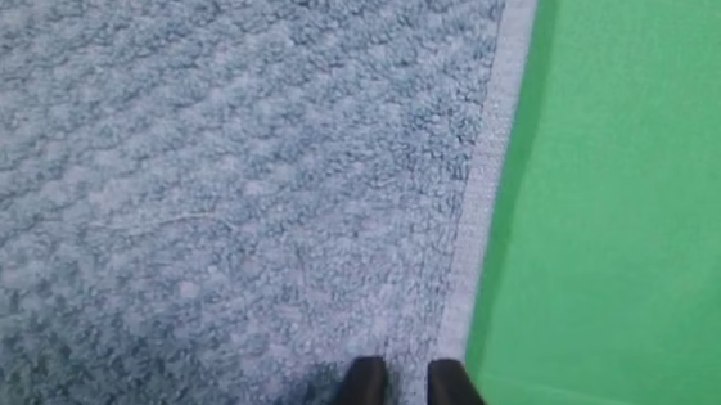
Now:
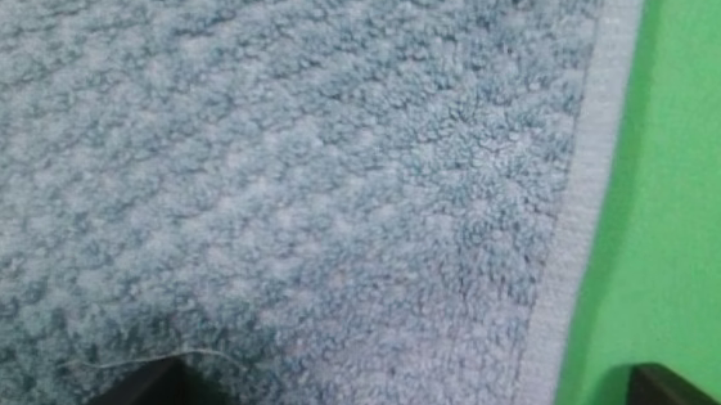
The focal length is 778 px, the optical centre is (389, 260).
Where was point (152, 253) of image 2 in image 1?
[157, 136]
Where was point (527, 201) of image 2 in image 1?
[459, 91]
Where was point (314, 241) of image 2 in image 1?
[290, 125]
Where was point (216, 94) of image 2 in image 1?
[205, 1]
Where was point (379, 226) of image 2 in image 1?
[342, 113]
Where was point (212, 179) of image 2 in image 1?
[203, 73]
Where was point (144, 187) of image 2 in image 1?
[146, 79]
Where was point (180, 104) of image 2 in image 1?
[175, 10]
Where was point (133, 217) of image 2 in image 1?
[138, 107]
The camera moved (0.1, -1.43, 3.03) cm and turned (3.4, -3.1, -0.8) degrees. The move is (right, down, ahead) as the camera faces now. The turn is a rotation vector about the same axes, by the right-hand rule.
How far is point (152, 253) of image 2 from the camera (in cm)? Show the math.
In image 1: (157, 136)
Lens distortion: small
With the camera's turn undone = (157, 136) rotated by (-3.4, 3.1, 0.8) degrees = (205, 182)
Disparity in y = 182 - 253 = -71 px
Pixels from centre = 182 - 260 = -78 px
Depth = (focal length · move down - pixels from centre · move ahead) / disparity = (778 · (-1.43) - (-78) · 3.03) / (-71) = (-1112.54 - (-236.34)) / (-71) = -876.2 / (-71) = 12.3 cm
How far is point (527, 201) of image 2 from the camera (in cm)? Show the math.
In image 1: (459, 91)
Lens distortion: small
With the camera's turn undone = (459, 91) rotated by (-3.4, 3.1, 0.8) degrees = (503, 139)
Disparity in y = 139 - 201 = -62 px
Pixels from centre = 139 - 260 = -121 px
Depth = (focal length · move down - pixels from centre · move ahead) / disparity = (778 · (-1.43) - (-121) · 3.03) / (-62) = (-1112.54 - (-366.63)) / (-62) = -745.91 / (-62) = 12.0 cm
